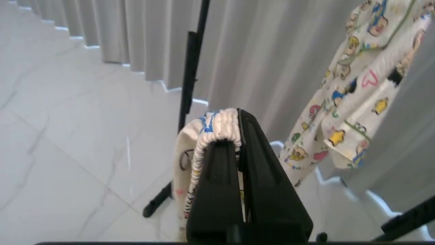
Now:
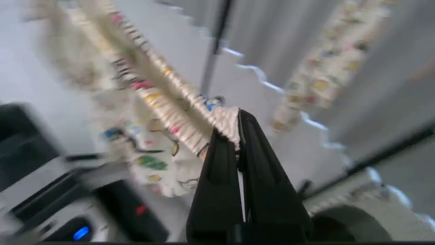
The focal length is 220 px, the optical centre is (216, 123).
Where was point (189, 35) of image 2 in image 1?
[143, 93]
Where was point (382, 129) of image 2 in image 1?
[374, 155]
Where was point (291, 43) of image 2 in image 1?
[256, 83]
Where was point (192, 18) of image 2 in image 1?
[143, 75]
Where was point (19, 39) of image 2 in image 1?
out of view
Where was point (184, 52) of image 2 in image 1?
[140, 113]
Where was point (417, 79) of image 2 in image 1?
[397, 99]
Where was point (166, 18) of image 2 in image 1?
[113, 79]
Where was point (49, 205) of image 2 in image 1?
out of view
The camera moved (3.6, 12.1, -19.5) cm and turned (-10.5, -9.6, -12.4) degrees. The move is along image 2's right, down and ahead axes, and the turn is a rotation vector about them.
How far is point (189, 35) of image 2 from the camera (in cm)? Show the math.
In image 1: (143, 93)
Lens distortion: small
Without the rotation = (143, 93) rotated by (10.5, 9.6, 12.4) degrees = (192, 41)
Parallax in y = 41 − 35 = 6 px, too small to triangulate
Depth ≈ 167.4 cm
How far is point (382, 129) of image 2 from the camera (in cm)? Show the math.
In image 1: (374, 155)
Lens distortion: small
Without the rotation = (374, 155) rotated by (10.5, 9.6, 12.4) degrees = (424, 158)
Parallax in x = 424 − 382 = 42 px
Pixels from centre = 424 − 216 = 208 px
Depth = (focal length × move right − pixels from centre × move ahead) ÷ parallax = (220 × 3.6 − 208 × (-19.5)) ÷ 42 = (792 − (-4056)) ÷ 42 = 4848 ÷ 42 = 115.4 cm
